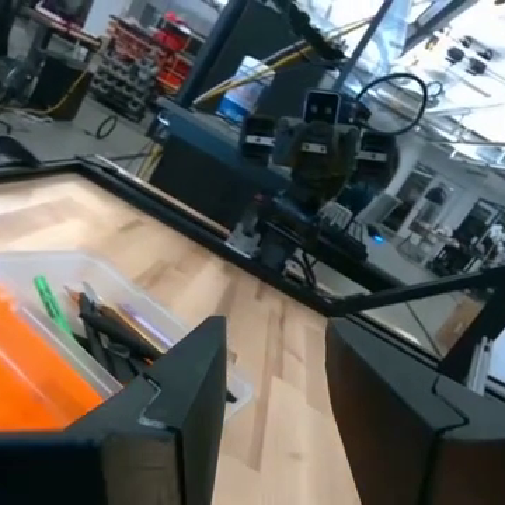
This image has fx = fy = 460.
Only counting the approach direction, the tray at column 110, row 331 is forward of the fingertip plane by 24.0 centimetres.
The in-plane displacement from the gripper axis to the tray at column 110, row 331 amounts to 11.6 centimetres left and 13.4 centimetres down.
